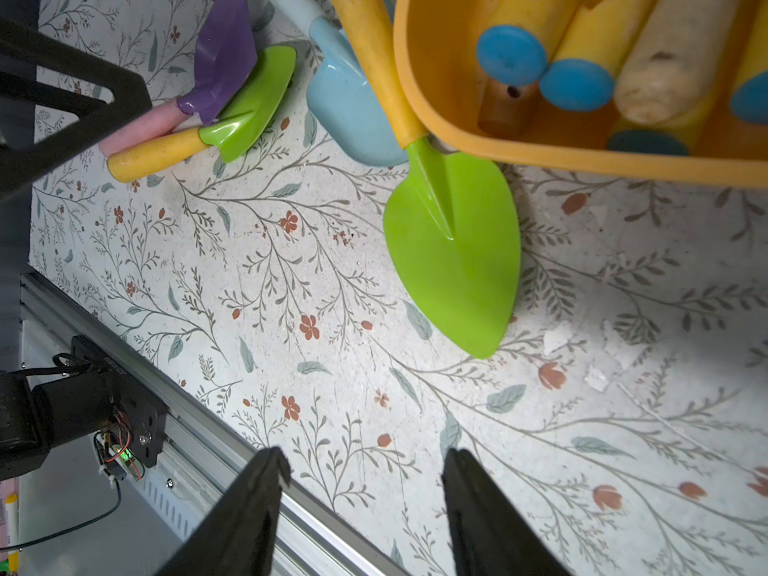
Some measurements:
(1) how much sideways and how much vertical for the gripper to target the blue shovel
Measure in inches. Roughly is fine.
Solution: 1 in to the left / 3 in up.
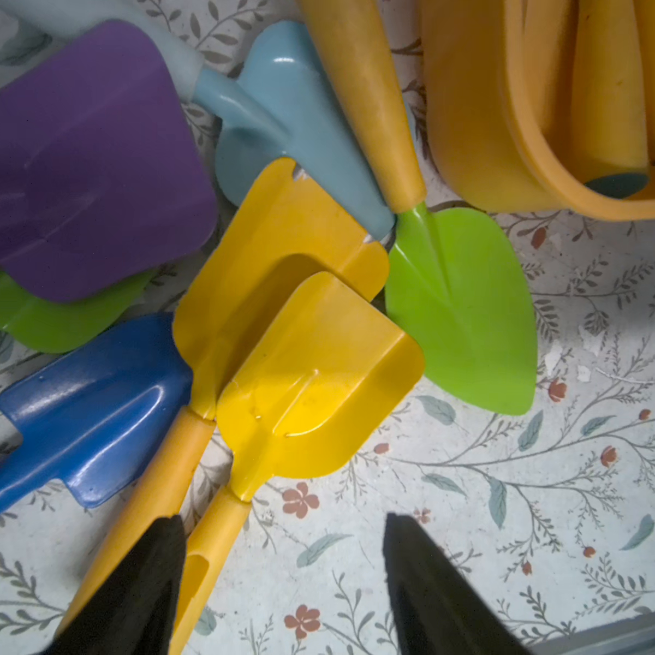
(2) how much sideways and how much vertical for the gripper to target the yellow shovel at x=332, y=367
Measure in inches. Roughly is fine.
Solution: 1 in to the right / 0 in up.
